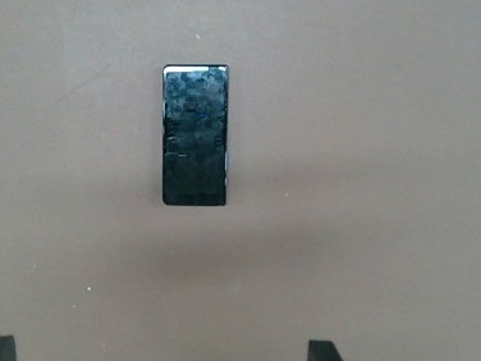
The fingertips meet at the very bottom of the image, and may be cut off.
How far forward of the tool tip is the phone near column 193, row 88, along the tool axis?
~15.5 inches
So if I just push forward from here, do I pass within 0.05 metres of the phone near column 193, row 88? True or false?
False
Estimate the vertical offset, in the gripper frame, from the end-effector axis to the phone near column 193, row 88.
4.1 inches up
